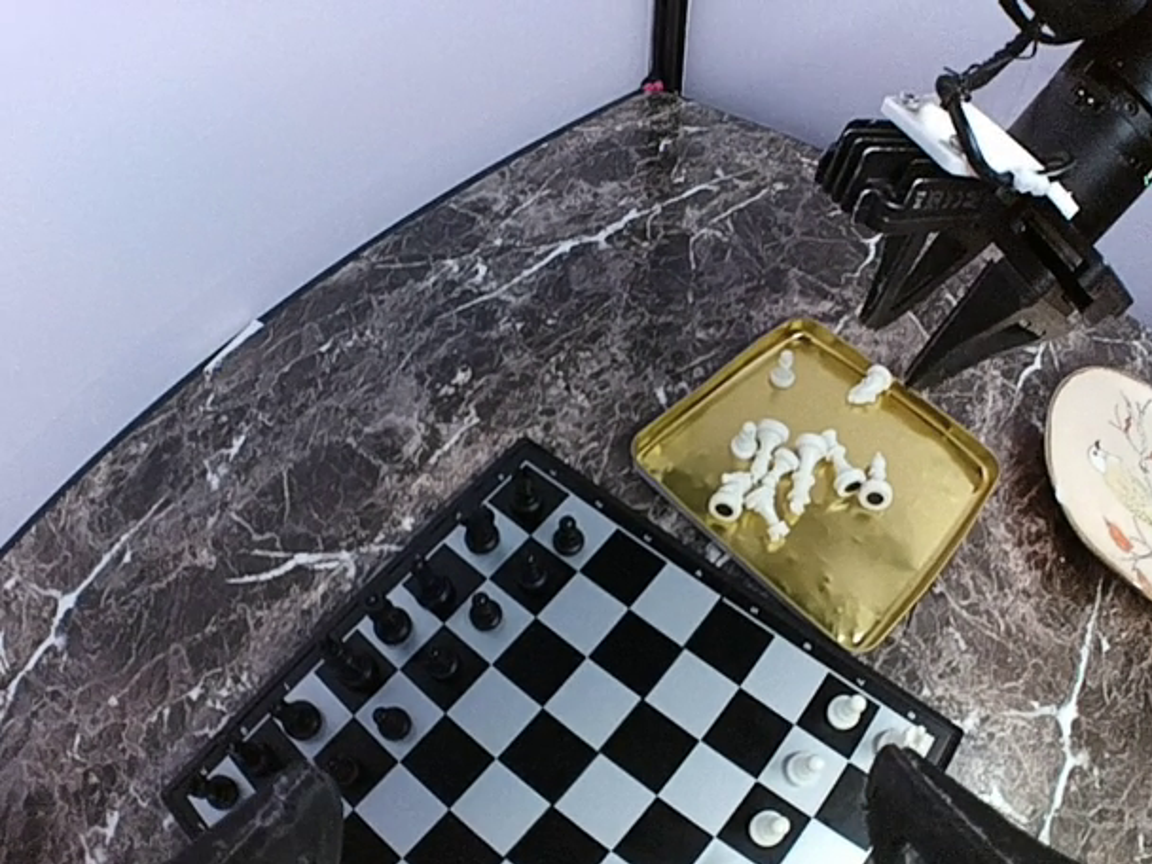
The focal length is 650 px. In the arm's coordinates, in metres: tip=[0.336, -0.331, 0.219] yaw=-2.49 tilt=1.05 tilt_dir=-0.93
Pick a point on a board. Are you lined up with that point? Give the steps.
Board: pixel (645, 654)
Where the gripper would land if lowered straight down: (598, 845)
Gap right in the picture ≈ 0.023 m
Gap up in the picture ≈ 0.088 m
Picture right, in the arm's axes = (cos(yaw), sin(yaw)) = (cos(-2.49), sin(-2.49)) = (-0.795, -0.606)
Picture up, in the arm's axes = (-sin(yaw), cos(yaw)) = (0.606, -0.795)
Move = gap right · picture right + gap up · picture up = 0.023 · (-0.795, -0.606) + 0.088 · (0.606, -0.795) = (0.035, -0.084) m
Goal = tip + move = (0.336, -0.331) + (0.035, -0.084) = (0.371, -0.415) m
Distance to move = √(0.035² + (-0.084)²) = 0.091 m
Lined up (within 0.02 m)? 0.091 ≥ 0.02, so no
